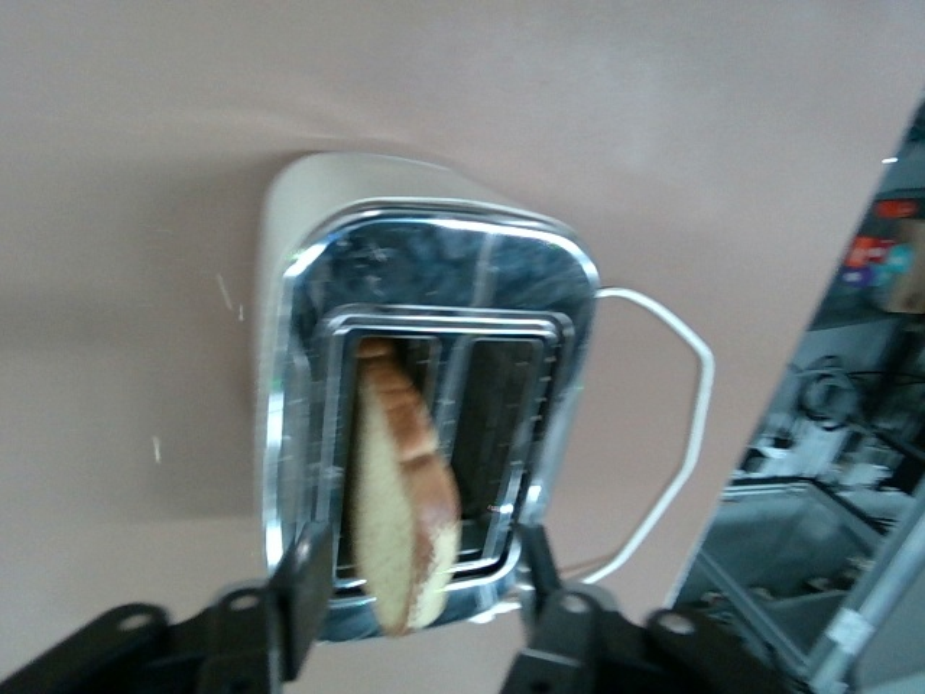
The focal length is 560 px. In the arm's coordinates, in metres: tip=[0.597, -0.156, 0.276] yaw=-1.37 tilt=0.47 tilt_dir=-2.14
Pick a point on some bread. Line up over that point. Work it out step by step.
Bread: pixel (398, 508)
Where the gripper would land: (368, 409)
Gap right in the image ≈ 0.001 m
Gap up in the image ≈ -0.023 m
Image right, in the arm's axes = (cos(yaw), sin(yaw)) = (cos(-1.37), sin(-1.37)) = (0.199, -0.980)
Image up, in the arm's axes = (-sin(yaw), cos(yaw)) = (0.980, 0.199)
Move = gap right × image right + gap up × image up = 0.001 × (0.199, -0.980) + (-0.023) × (0.980, 0.199) = (-0.022, -0.006) m
New position = tip + move = (0.597, -0.156) + (-0.022, -0.006) = (0.575, -0.162) m
Distance to move = √((-0.022)² + (-0.006)²) = 0.023 m
Already lined up (within 0.02 m)? 0.023 ≥ 0.02, so no
